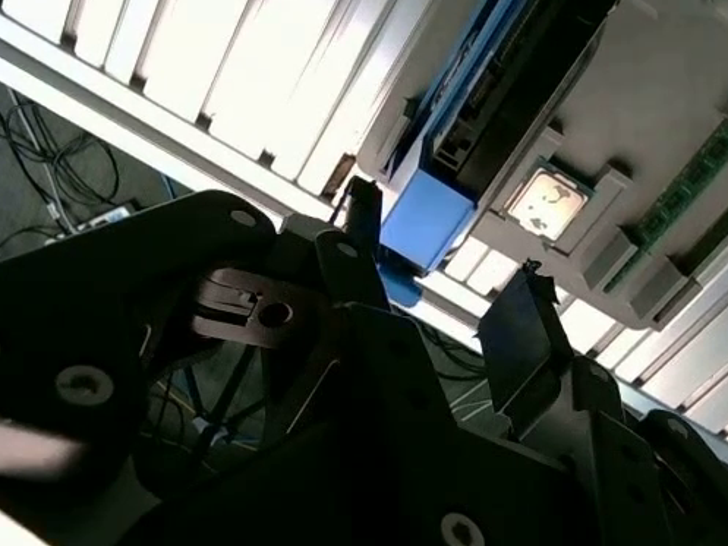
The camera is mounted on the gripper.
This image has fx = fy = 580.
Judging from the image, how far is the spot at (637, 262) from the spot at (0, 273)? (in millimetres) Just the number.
300
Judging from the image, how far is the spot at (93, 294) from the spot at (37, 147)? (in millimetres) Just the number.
1388
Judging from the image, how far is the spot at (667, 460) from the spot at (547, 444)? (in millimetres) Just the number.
27
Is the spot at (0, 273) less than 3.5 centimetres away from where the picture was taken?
No.
